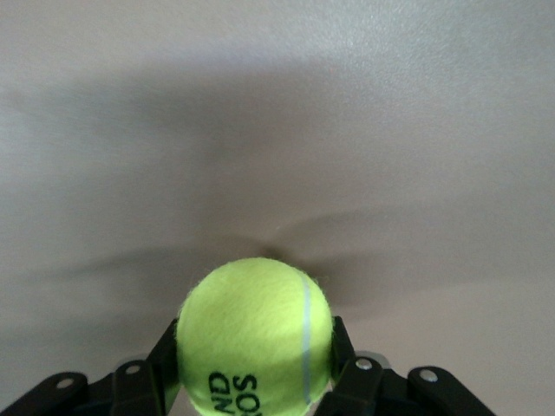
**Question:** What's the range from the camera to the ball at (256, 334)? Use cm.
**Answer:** Estimated at 11.7 centimeters.

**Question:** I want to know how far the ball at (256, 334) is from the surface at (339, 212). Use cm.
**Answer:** approx 7.5 centimeters

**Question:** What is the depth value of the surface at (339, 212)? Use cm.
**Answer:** Approximately 16.6 centimeters.

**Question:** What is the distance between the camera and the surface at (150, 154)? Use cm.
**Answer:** It's 15.7 centimeters away.

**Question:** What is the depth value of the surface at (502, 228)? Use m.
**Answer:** 0.167 meters.

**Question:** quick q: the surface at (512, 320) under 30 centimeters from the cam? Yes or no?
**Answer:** yes

